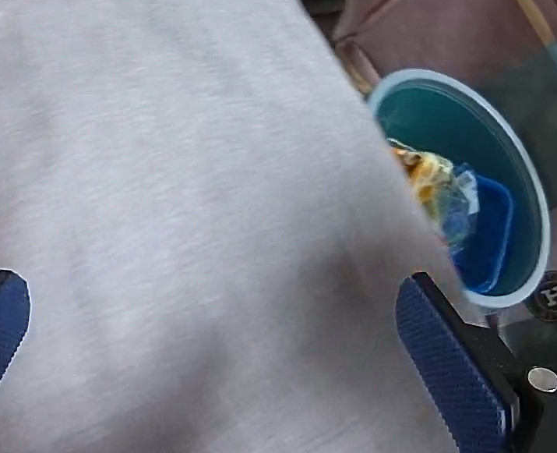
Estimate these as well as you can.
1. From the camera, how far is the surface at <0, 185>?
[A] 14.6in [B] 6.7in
[B] 6.7in
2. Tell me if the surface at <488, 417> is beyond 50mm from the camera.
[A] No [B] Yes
[B] Yes
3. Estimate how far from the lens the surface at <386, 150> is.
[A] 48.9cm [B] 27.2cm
[B] 27.2cm
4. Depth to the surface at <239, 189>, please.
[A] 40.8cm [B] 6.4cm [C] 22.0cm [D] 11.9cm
[C] 22.0cm
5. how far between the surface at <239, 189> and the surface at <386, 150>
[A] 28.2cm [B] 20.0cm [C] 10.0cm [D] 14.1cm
[C] 10.0cm
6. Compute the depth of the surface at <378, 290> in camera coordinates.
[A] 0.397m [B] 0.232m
[B] 0.232m
